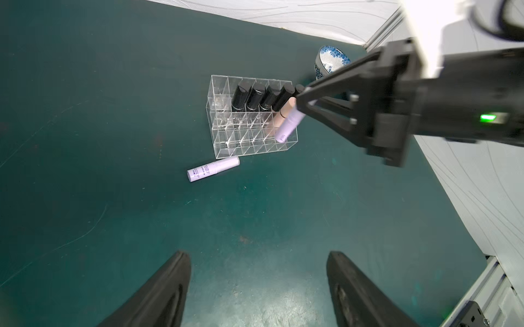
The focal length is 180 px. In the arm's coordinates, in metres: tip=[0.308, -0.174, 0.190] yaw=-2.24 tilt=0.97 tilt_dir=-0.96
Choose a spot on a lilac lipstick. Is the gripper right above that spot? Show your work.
Lilac lipstick: pixel (288, 127)
Going straight down, the gripper lands at: (207, 255)
Gap right in the picture ~ 0.078 m
Gap up in the picture ~ 0.148 m
Picture right, in the arm's axes = (cos(yaw), sin(yaw)) = (cos(-2.24), sin(-2.24)) = (-0.620, -0.784)
Picture up, in the arm's axes = (-sin(yaw), cos(yaw)) = (0.784, -0.620)
Move = gap right * picture right + gap up * picture up = 0.078 * (-0.620, -0.784) + 0.148 * (0.784, -0.620) = (0.068, -0.153) m
Goal = tip + move = (0.308, -0.174) + (0.068, -0.153) = (0.376, -0.327) m
Length of the move = sqrt(0.068**2 + (-0.153)**2) = 0.167 m
Lined up (within 0.02 m)? 0.167 >= 0.02, so no
